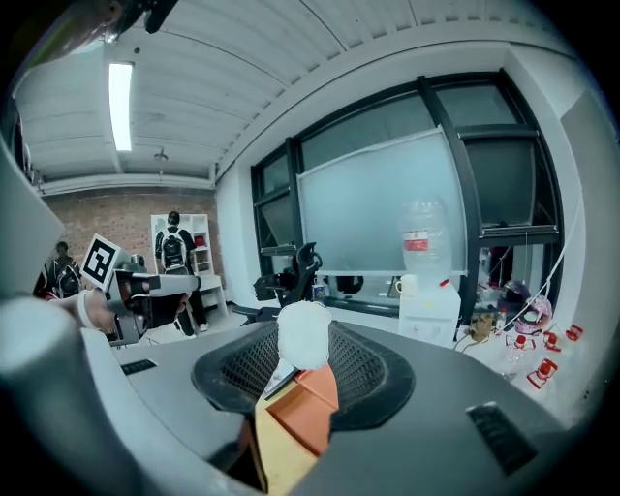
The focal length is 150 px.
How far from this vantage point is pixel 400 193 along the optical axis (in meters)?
1.10

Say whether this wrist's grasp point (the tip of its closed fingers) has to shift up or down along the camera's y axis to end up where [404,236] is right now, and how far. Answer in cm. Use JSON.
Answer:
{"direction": "up", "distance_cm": 12.5}

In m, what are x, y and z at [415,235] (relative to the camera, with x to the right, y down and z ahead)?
(0.531, -0.071, 0.621)

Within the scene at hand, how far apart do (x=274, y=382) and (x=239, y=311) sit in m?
0.71

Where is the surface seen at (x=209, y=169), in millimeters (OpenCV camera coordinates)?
(-1902, -1597, 2355)

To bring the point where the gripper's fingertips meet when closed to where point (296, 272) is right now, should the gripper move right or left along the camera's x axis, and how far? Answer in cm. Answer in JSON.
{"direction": "left", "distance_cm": 13.3}

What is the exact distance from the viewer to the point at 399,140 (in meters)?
1.00

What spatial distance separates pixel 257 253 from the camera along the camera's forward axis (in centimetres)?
235.1

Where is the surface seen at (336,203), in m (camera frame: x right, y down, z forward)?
(0.318, -0.493, 1.502)

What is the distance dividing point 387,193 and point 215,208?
10.268ft

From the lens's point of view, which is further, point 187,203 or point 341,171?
point 187,203

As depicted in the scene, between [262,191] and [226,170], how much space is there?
2.950 feet

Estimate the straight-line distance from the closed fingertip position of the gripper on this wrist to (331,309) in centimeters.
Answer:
162.1

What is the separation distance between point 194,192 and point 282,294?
273.4 cm

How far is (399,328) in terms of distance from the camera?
2.159 ft

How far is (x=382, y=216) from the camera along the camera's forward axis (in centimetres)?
123.2

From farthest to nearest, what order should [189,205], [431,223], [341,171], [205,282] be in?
[189,205]
[205,282]
[341,171]
[431,223]

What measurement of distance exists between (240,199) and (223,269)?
159.7 centimetres

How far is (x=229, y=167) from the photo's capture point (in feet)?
7.39

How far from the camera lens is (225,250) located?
8.738 feet

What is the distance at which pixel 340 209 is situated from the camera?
148.1 centimetres

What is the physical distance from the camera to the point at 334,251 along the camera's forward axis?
1.59m

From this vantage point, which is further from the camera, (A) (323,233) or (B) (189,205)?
(B) (189,205)

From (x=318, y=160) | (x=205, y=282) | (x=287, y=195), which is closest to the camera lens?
(x=318, y=160)

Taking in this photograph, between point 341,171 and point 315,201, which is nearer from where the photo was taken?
point 341,171

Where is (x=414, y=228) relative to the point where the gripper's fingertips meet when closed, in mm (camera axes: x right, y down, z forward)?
(533, -162, 515)

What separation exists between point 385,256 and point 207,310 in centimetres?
312.9
